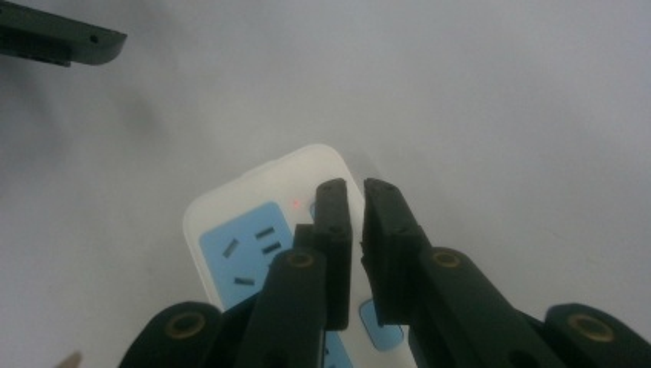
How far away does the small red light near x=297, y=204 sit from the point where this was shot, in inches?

5.2

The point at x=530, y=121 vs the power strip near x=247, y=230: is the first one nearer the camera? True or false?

false

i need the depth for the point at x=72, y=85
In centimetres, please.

17.7

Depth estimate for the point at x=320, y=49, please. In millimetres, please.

175

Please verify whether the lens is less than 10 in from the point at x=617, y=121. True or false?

true

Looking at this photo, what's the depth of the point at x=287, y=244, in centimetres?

12.7

